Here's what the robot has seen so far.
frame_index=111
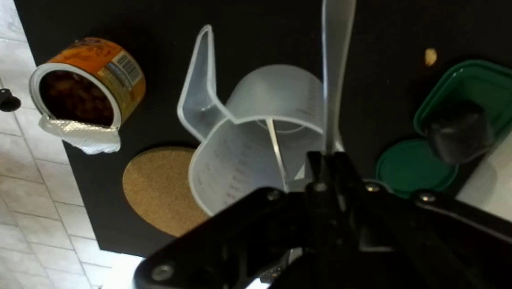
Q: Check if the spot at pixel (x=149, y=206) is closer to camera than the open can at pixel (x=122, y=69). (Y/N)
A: N
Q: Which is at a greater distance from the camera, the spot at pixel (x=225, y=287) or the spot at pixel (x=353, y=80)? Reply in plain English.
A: The spot at pixel (x=353, y=80).
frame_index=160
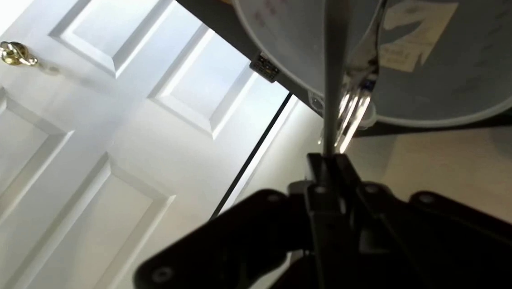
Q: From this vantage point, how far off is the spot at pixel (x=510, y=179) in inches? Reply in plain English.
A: 12.2 in.
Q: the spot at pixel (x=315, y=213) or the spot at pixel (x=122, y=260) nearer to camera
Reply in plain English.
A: The spot at pixel (x=315, y=213) is closest.
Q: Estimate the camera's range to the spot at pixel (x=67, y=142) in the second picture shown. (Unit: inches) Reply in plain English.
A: Somewhere near 35.0 in.
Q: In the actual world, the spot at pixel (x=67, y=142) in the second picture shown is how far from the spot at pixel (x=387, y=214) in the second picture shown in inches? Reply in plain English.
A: Straight line: 37.4 in.
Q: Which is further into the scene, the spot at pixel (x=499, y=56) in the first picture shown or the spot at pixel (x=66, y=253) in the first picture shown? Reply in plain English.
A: The spot at pixel (x=66, y=253) in the first picture shown, it's more distant.
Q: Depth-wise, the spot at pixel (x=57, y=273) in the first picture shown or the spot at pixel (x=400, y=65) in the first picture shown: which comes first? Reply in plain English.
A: The spot at pixel (x=400, y=65) in the first picture shown sits closer.
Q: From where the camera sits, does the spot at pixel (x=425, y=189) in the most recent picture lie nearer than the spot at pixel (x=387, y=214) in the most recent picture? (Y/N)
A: N
